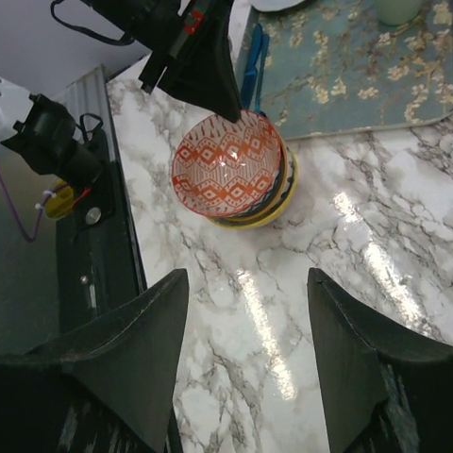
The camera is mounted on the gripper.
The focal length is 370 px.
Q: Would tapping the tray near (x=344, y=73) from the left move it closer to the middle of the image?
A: no
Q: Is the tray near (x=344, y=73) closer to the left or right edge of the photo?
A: right
